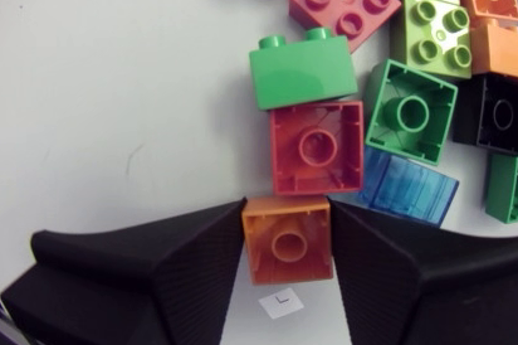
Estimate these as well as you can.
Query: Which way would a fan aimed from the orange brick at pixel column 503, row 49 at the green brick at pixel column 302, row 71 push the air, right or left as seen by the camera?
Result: left
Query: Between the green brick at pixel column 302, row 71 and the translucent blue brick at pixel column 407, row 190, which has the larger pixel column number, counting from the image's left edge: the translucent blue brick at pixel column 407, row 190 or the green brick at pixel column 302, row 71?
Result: the translucent blue brick
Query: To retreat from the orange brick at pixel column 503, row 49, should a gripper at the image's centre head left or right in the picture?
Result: left
